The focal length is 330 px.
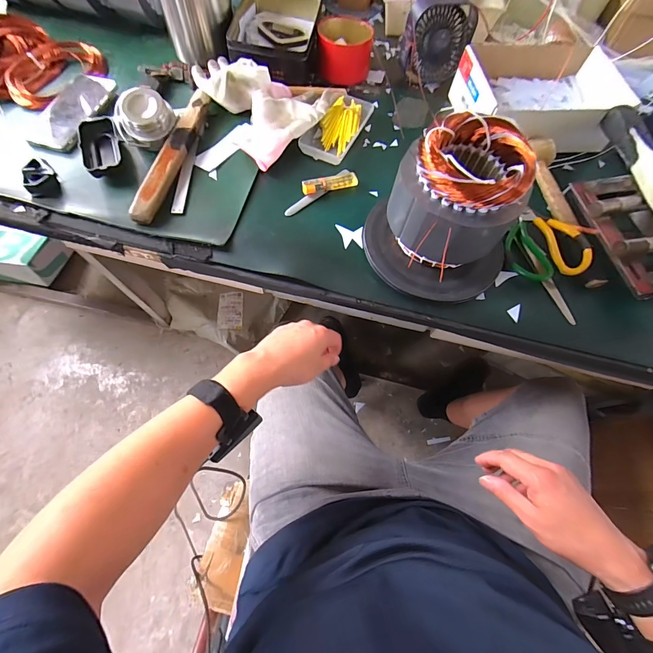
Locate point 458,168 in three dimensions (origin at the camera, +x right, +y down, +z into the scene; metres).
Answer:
(0.136, -0.162, 0.341)

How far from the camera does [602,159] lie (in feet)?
1.89

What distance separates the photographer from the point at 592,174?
0.58m

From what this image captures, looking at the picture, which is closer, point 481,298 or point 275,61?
point 481,298

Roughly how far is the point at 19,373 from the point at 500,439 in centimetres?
148.0

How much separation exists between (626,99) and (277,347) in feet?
2.20

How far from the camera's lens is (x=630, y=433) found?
740 mm

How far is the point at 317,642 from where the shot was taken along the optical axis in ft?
0.69

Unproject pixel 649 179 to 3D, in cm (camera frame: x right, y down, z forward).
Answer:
(44.6, -20.3, 46.0)

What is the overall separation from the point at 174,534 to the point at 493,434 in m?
0.94

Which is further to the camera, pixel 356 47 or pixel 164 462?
pixel 356 47

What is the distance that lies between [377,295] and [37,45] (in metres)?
0.79

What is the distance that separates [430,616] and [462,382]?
104.9 centimetres

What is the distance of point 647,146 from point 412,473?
0.57m

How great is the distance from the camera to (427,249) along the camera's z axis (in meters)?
0.43

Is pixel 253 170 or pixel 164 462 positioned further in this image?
pixel 253 170

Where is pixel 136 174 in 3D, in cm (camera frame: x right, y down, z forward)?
(-30.1, -24.1, 52.8)

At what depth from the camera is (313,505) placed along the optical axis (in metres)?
0.42

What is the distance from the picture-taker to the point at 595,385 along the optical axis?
3.705 ft

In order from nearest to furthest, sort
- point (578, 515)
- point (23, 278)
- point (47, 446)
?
point (578, 515)
point (47, 446)
point (23, 278)

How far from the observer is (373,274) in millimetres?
465

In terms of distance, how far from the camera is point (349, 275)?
46.6cm

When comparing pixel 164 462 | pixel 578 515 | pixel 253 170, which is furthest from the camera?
pixel 253 170
